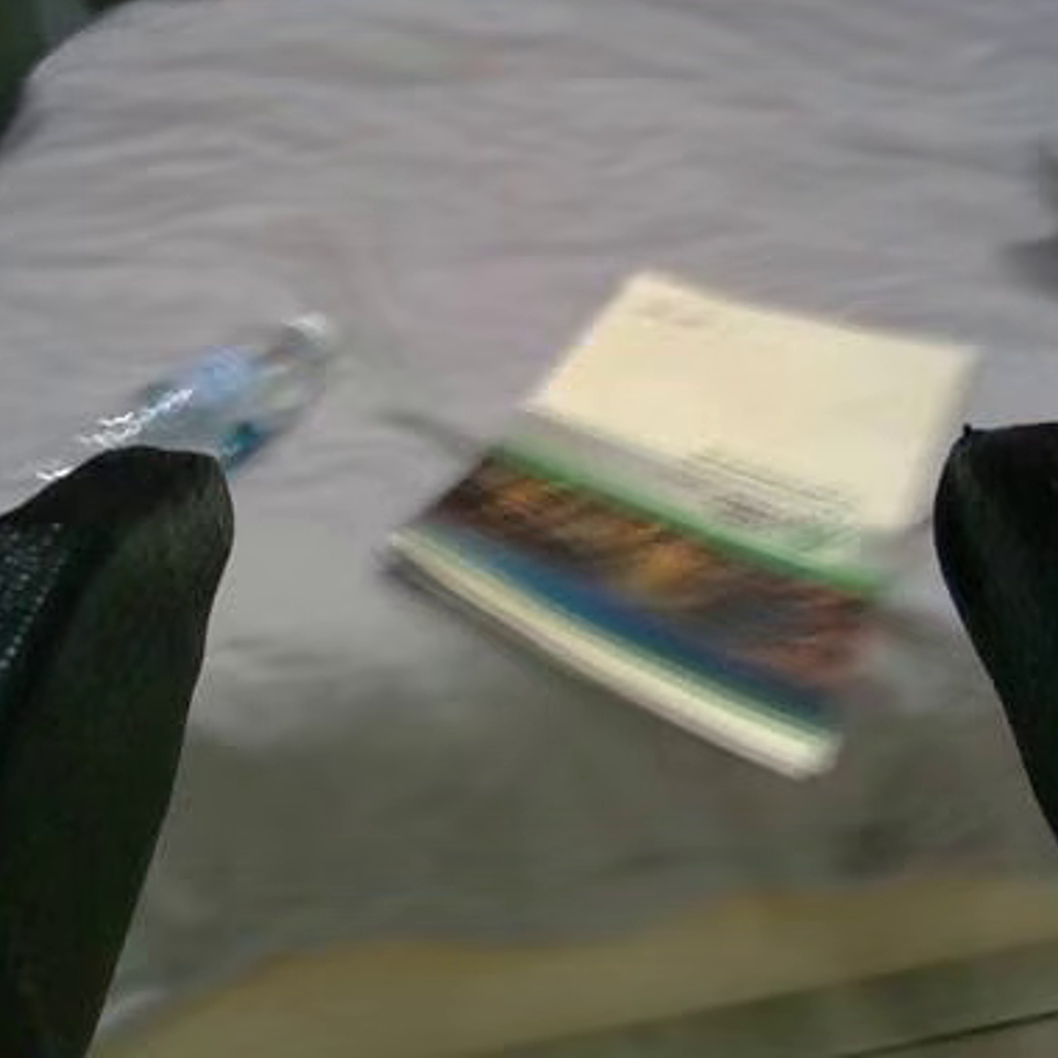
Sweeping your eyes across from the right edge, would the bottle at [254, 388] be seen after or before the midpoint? after
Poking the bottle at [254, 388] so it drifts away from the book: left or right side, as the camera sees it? right
